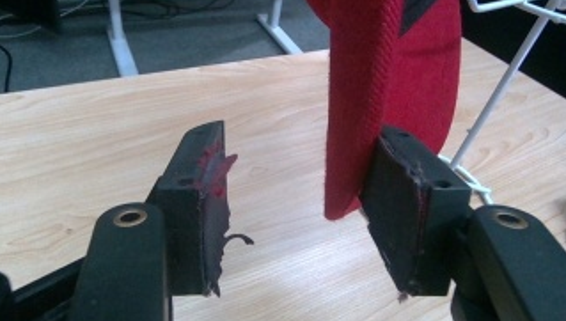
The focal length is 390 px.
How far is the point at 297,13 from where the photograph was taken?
2.121 m

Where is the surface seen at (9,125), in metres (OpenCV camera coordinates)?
(-0.265, -0.034, 0.355)

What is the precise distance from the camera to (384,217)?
9.5 cm

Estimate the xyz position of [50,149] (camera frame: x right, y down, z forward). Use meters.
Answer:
(-0.215, -0.010, 0.343)

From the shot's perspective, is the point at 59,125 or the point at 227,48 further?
the point at 227,48

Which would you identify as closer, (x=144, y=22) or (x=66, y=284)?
(x=66, y=284)

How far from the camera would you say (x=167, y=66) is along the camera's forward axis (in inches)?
60.87

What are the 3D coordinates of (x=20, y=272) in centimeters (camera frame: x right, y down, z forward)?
(-18.2, 7.8, 25.8)

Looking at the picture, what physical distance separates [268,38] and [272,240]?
1.687 meters

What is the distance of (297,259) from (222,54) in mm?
1513

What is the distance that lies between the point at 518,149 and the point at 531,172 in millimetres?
38

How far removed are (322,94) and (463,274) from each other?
41.8 cm

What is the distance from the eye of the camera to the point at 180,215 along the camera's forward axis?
74 millimetres

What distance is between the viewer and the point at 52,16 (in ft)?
4.386

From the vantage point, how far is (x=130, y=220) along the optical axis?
0.229 feet

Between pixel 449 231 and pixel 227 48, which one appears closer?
pixel 449 231

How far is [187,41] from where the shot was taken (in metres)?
1.714

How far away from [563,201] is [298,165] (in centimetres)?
27.3

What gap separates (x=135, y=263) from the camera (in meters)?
0.059

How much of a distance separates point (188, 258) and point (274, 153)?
312 millimetres

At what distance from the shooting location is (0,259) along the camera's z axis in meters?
0.263

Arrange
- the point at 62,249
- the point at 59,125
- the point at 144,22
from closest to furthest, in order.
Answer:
the point at 62,249 < the point at 59,125 < the point at 144,22

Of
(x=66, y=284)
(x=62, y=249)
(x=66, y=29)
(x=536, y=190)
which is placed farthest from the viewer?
(x=66, y=29)
